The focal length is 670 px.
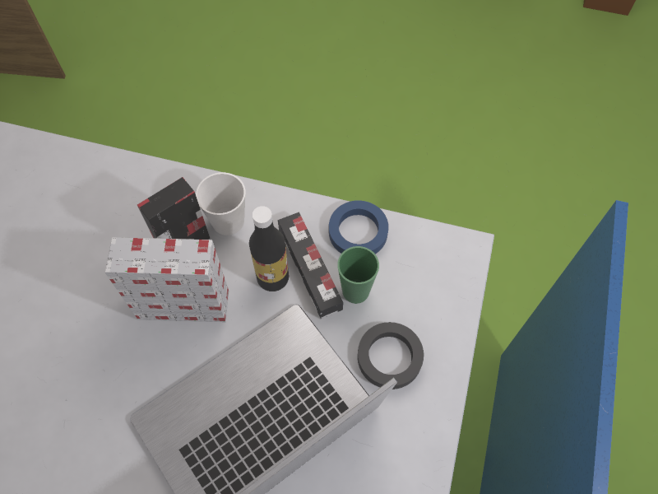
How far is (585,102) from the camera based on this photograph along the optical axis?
2247mm

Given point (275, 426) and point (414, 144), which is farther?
point (414, 144)

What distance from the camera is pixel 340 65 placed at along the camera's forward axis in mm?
2319

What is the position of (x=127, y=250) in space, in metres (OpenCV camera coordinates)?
(-0.313, 0.006, 1.037)

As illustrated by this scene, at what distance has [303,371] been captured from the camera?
1144 millimetres

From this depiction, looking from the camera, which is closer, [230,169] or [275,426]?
[275,426]

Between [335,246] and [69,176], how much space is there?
1.830 feet

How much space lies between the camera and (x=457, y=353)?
3.847ft

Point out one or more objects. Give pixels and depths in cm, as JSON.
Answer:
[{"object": "box", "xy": [310, 265], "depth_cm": 120.9}, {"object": "bottle", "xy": [268, 252], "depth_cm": 109.4}]

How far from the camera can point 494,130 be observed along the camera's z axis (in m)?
2.193

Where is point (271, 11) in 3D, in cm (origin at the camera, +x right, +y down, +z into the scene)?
(-20.9, -86.0, 243.6)

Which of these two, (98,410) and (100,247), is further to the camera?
(100,247)

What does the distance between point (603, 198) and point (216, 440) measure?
150.5 centimetres

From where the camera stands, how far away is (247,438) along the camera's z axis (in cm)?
109.3

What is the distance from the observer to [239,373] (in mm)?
1143

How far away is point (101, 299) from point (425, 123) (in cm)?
133.1

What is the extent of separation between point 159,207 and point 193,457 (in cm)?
41.2

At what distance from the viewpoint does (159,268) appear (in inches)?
40.27
